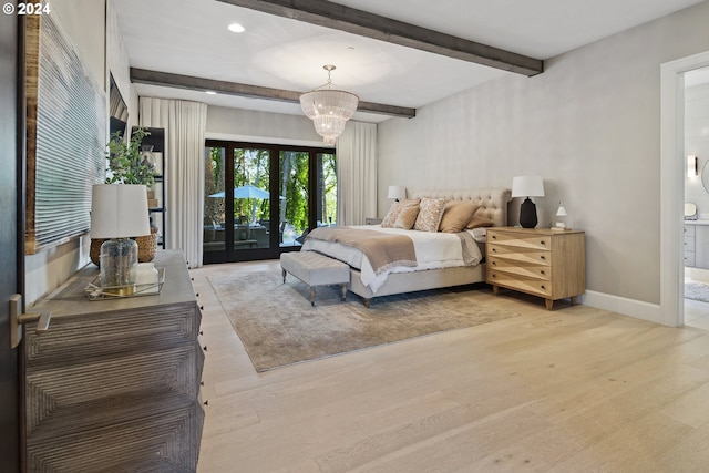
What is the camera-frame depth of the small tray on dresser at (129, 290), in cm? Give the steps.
Edge pixels: (86, 287), (164, 280)
Physical span parallel to the image plane ≈ 29.3 cm
Span in the image = sqrt((164 - 86)^2 + (287 - 280)^2) = 78 px
Focal length ≈ 370 px
Depth = focal length * physical span / span in the image = 370 * 29.3 / 78 = 139.0 cm
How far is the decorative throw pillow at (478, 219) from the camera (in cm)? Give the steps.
Edge pixels: (465, 226), (494, 223)
Physical span parallel to the image plane ≈ 35.6 cm
Span in the image = sqrt((494 - 465)^2 + (226 - 223)^2) = 29 px
Depth = focal length * physical span / span in the image = 370 * 35.6 / 29 = 454.2 cm
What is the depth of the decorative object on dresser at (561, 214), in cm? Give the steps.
Edge pixels: (562, 203), (558, 230)
Physical span parallel to the image plane ≈ 29.3 cm
Span in the image = sqrt((562 - 558)^2 + (230 - 203)^2) = 27 px
Depth = focal length * physical span / span in the image = 370 * 29.3 / 27 = 401.5 cm
